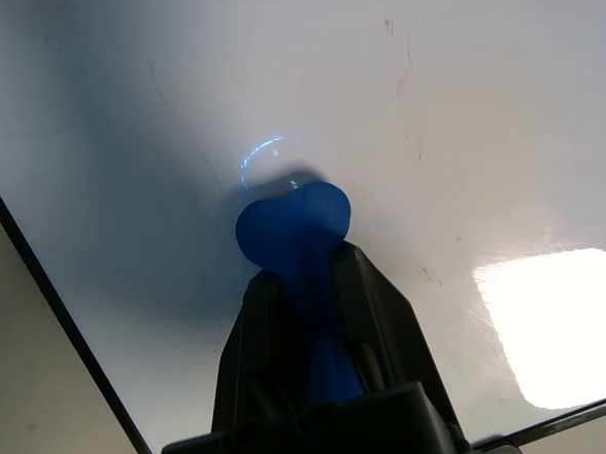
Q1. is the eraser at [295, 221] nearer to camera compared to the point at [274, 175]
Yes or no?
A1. yes

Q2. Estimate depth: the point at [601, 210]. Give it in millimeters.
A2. 148 millimeters

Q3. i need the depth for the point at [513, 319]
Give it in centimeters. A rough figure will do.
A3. 16 centimeters

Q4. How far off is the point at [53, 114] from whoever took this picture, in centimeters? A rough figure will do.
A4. 15 centimeters

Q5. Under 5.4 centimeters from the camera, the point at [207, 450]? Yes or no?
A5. no

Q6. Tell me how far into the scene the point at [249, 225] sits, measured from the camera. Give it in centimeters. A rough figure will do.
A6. 13 centimeters

